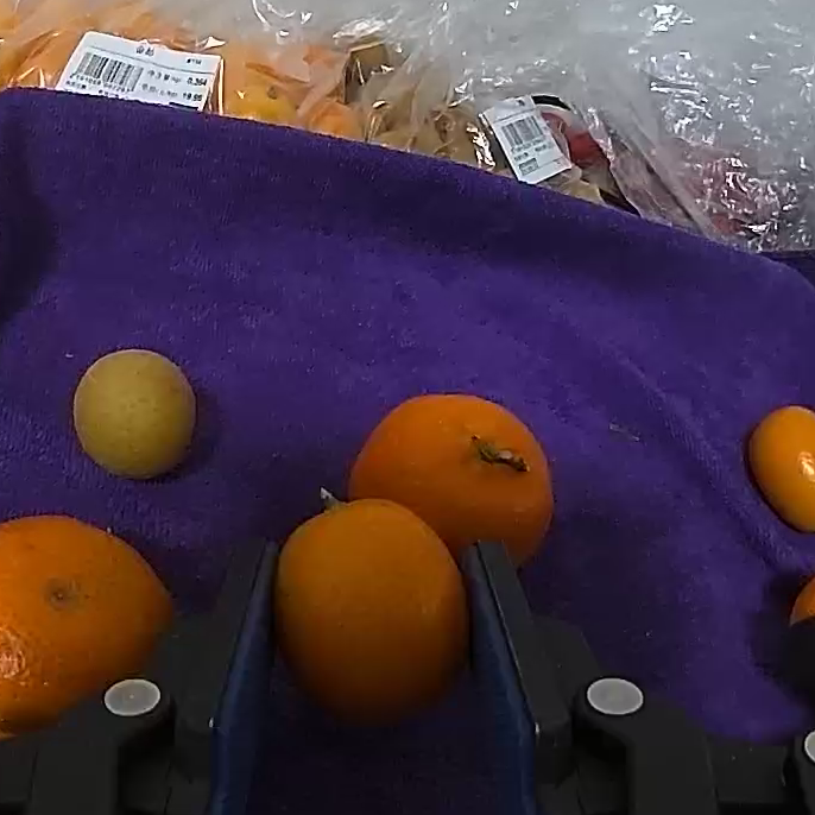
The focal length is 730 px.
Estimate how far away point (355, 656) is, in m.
0.100
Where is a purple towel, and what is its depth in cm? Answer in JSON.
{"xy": [318, 280], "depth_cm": 22.3}
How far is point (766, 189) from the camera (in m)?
0.316
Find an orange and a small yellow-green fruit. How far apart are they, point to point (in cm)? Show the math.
Orange: at (48, 607), depth ≈ 9.7 cm
Small yellow-green fruit: at (133, 409), depth ≈ 14.1 cm
Offset in the image plane ≈ 2.7 cm
Depth offset = 14.1 - 9.7 = 4.4 cm
Total distance = sqrt(offset in the image plane^2 + depth offset^2) = sqrt(2.7^2 + 4.4^2) = 5.2 cm
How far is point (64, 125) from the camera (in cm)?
19.2
